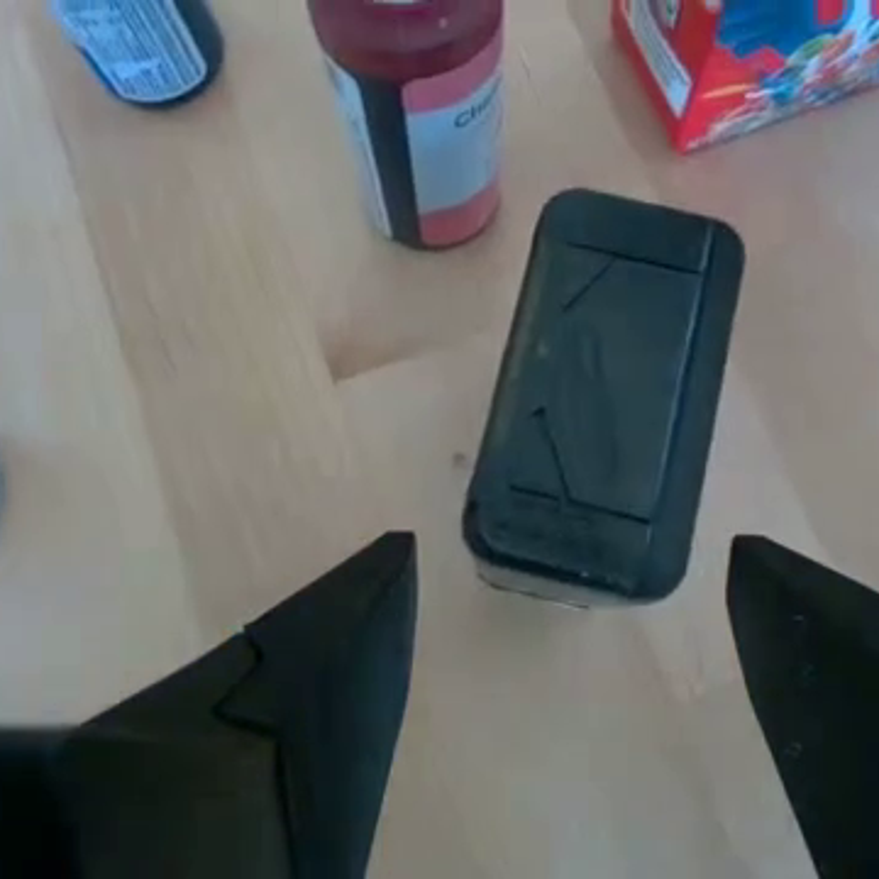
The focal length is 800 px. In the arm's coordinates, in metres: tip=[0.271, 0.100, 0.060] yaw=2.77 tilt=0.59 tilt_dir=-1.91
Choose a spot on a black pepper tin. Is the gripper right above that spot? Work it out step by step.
Black pepper tin: pixel (601, 421)
Spot straight below the gripper: (583, 568)
Error right in the image: about 0.002 m
Error up in the image: about 0.019 m
Image right, in the arm's axes = (cos(yaw), sin(yaw)) = (cos(2.77), sin(2.77)) = (-0.932, 0.363)
Image up, in the arm's axes = (-sin(yaw), cos(yaw)) = (-0.363, -0.932)
Move = error right * image right + error up * image up = 0.002 * (-0.932, 0.363) + 0.019 * (-0.363, -0.932) = (-0.009, -0.017) m
Goal = tip + move = (0.271, 0.100) + (-0.009, -0.017) = (0.262, 0.083) m
Length of the move = sqrt((-0.009)^2 + (-0.017)^2) = 0.019 m
Lined up (within 0.02 m)? 0.019 < 0.02, so yes
